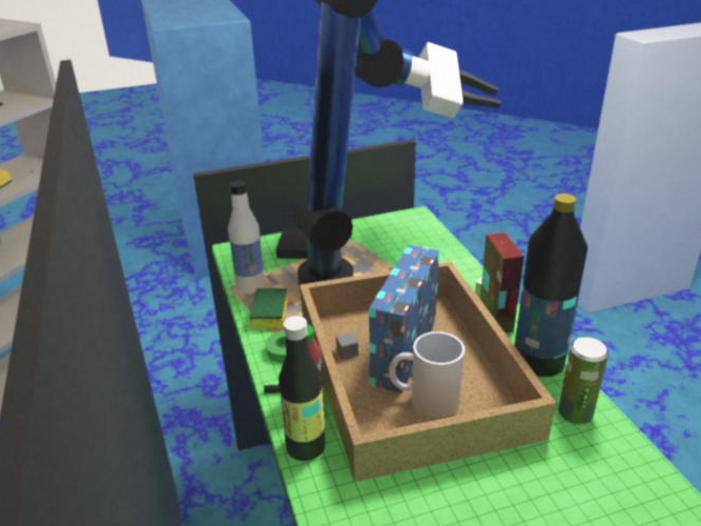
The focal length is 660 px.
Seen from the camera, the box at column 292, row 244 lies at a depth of 1.45 meters.
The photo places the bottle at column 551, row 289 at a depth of 1.01 meters.
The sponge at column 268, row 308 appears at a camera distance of 1.23 meters.
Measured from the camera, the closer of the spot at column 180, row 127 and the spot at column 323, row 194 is the spot at column 323, row 194.
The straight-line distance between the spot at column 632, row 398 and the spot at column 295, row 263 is 1.33 meters.
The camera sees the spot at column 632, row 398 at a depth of 2.14 meters.
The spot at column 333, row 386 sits 0.99 meters from the camera.
